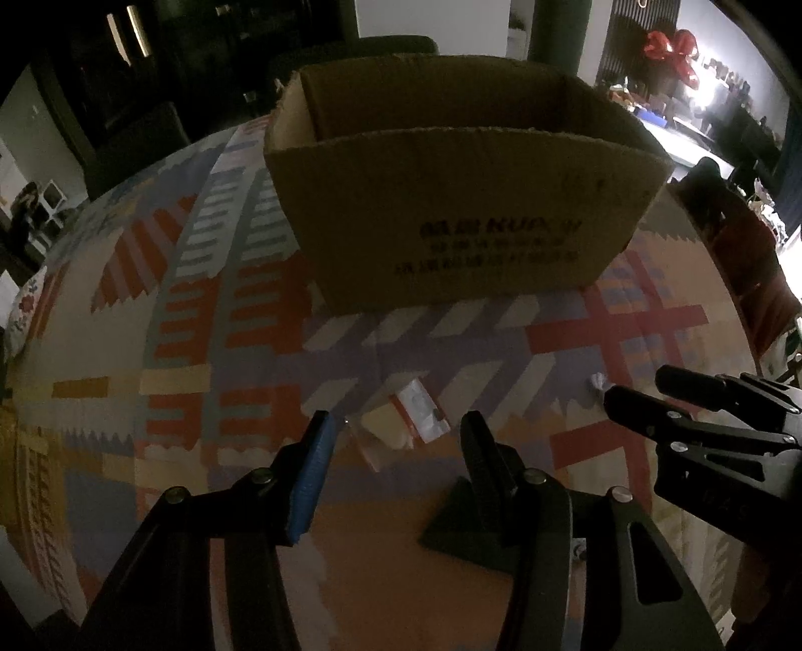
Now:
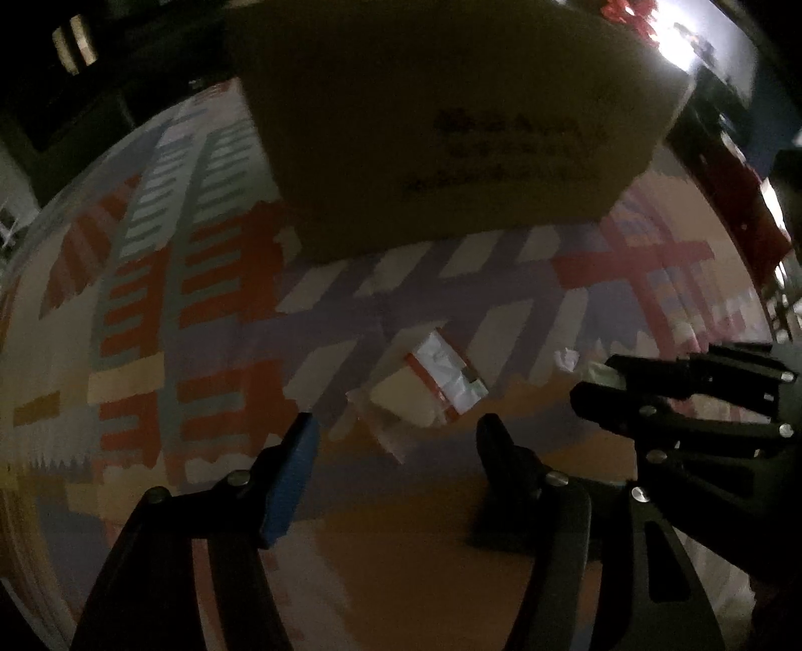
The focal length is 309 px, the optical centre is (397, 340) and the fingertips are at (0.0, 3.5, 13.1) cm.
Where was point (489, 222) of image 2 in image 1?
[478, 291]
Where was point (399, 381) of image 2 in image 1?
[383, 413]
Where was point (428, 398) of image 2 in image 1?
[403, 428]
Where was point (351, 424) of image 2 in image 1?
[346, 439]
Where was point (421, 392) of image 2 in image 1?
[398, 423]
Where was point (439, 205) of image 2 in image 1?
[431, 282]
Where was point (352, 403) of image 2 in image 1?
[349, 424]
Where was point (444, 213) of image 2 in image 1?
[436, 287]
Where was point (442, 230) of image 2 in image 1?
[436, 297]
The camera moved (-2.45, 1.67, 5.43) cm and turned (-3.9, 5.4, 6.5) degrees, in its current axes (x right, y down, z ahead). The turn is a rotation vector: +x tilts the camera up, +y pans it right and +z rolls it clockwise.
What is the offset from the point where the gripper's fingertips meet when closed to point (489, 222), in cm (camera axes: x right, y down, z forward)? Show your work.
In image 1: (478, 291)
Lens distortion: too large to triangulate
Estimated depth ~ 17.8 cm
Right of the camera ~ 5.8 cm
Down from the camera ~ -7.4 cm
Offset = (right, down, depth) - fingertips = (5.8, -7.4, 17.8) - (0.0, 3.5, 13.1) = (5.8, -10.9, 4.7) cm
Would closing now pinch that exact spot? no
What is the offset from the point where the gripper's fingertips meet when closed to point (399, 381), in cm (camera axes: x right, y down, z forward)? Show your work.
In image 1: (383, 413)
Lens distortion: small
With the camera's turn undone = (383, 413) rotated by (3.9, -5.4, -6.5) degrees = (361, 394)
Parallax in x = 361 - 399 = -38 px
Pixels from centre = 361 - 397 = -36 px
Depth = (focal length * move right - pixels from centre * move ahead) / parallax = (309 * (-2.45) - (-36) * 5.43) / (-38) = (-757.05 - (-195.48)) / (-38) = -561.57 / (-38) = 14.8 cm
Right of the camera = (x - centre x) * depth / focal length = (399 - 397) * 14.8 / 309 = 0.1 cm
Down from the camera = (y - centre y) * depth / focal length = (381 - 340) * 14.8 / 309 = 2.0 cm
Offset = (right, down, depth) - fingertips = (0.1, 2.0, 14.8) - (0.0, 3.5, 13.1) = (0.1, -1.5, 1.7) cm
Would closing now pinch that exact spot? no
